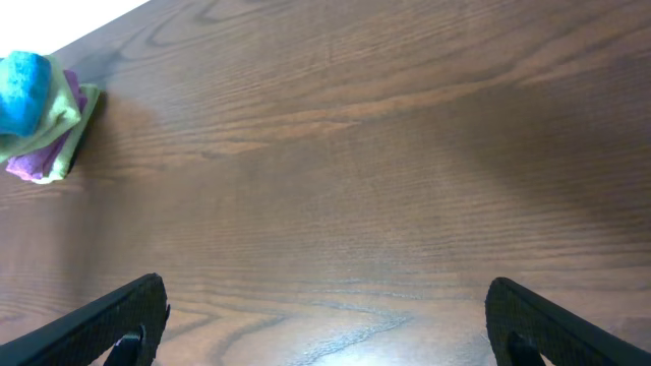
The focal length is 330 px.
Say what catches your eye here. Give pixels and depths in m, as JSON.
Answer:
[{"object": "wooden table", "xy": [387, 174], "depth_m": 0.301}, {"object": "purple cloth", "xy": [42, 162], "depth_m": 0.517}, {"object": "light green cloth", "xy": [74, 115], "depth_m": 0.499}]

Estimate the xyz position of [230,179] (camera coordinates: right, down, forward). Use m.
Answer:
(-0.106, -0.003, 0.380)

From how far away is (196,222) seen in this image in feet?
1.261

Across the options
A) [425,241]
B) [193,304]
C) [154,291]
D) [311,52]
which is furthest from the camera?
[311,52]

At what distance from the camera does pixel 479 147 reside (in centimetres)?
27.3

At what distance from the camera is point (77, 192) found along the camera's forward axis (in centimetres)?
50.8

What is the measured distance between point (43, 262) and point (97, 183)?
5.79 inches

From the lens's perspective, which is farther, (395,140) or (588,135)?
(395,140)

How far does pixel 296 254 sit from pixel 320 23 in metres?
0.268

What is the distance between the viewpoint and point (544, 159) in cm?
25.0

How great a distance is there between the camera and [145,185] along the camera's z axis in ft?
1.452

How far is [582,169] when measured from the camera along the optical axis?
9.36 inches

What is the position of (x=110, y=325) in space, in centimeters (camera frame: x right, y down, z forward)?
(-4.7, 3.2, 7.2)

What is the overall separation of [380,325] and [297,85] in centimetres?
26.3

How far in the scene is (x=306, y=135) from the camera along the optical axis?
352 mm

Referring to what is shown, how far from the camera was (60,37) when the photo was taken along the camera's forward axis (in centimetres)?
68.1

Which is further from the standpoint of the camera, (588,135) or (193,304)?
(193,304)

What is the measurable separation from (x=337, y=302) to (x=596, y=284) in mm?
187
